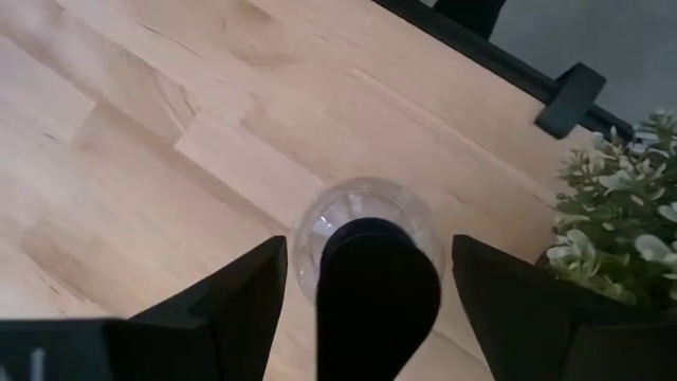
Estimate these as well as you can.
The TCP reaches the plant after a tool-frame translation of 8cm to the right, 0cm down and 0cm forward.
